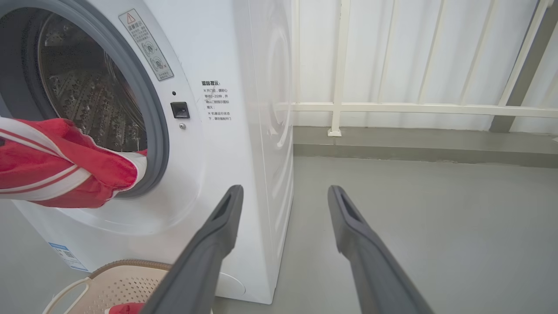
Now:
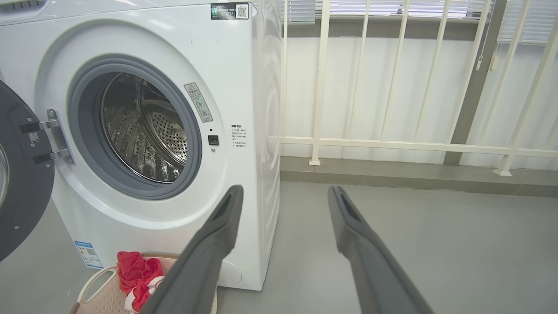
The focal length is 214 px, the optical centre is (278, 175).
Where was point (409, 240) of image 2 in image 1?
[456, 230]
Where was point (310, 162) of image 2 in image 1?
[329, 132]
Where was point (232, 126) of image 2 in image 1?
[203, 84]
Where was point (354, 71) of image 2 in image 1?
[386, 13]
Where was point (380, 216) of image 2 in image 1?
[417, 198]
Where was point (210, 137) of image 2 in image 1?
[174, 105]
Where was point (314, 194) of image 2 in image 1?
[334, 172]
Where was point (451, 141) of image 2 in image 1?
[507, 102]
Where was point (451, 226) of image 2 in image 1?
[507, 210]
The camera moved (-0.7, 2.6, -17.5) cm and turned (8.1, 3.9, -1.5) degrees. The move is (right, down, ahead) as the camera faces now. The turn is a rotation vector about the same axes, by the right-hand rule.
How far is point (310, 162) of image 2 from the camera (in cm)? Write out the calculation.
Match in image 1: (329, 132)
Lens distortion: small
Corrected for the turn = (329, 132) rotated by (-8.1, -3.9, 1.5) degrees = (314, 164)
Shift in x = 314 - 310 = 4 px, too small to triangulate
Depth: about 134.8 cm
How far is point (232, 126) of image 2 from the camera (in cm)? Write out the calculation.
Match in image 1: (203, 84)
Lens distortion: small
Corrected for the turn = (203, 84) rotated by (-8.1, -3.9, 1.5) degrees = (192, 114)
Shift in x = 192 - 232 = -40 px
Pixels from centre = 192 - 278 = -86 px
Depth = (focal length * move right - pixels from centre * move ahead) / shift = (214 * (-0.7) - (-86) * (-17.5)) / (-40) = (-149.8 - 1505) / (-40) = -1654.8 / (-40) = 41.4 cm
